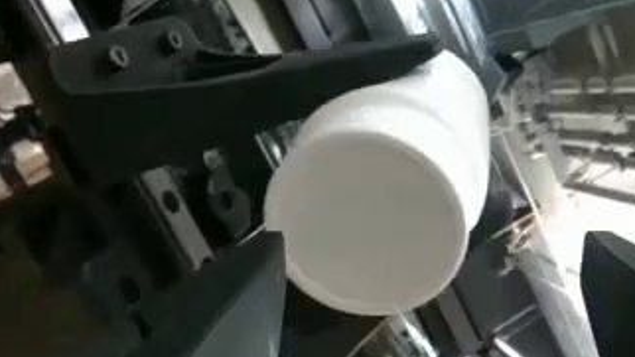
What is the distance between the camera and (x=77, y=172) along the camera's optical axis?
14.1 centimetres

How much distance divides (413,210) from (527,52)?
2992 millimetres

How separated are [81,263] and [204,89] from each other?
5.1 centimetres

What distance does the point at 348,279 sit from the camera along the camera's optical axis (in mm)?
110

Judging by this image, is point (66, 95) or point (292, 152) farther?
point (66, 95)

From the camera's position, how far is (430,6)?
3.537 metres

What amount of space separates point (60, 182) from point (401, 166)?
0.082 m

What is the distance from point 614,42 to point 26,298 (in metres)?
2.874

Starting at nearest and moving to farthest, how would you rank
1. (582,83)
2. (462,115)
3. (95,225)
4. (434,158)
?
1. (434,158)
2. (462,115)
3. (95,225)
4. (582,83)

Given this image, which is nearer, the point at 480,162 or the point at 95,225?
the point at 480,162

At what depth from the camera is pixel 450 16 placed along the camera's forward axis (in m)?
3.308

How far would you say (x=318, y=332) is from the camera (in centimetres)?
14.3

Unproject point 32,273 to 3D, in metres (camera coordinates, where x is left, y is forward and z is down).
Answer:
(0.063, 0.151, 0.021)

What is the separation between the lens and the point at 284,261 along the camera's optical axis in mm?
104

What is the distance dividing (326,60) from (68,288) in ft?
0.253

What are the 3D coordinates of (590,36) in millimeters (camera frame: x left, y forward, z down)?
(-1232, 2755, -640)

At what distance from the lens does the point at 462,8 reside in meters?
3.120

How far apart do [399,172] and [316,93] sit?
31mm

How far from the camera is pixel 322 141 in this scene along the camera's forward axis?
0.339 ft

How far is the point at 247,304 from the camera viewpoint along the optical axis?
8.4cm

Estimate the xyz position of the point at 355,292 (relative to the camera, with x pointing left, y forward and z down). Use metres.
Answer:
(-0.007, 0.111, 0.020)

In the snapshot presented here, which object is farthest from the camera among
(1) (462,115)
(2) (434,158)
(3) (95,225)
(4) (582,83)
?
(4) (582,83)

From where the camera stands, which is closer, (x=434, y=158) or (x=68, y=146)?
(x=434, y=158)
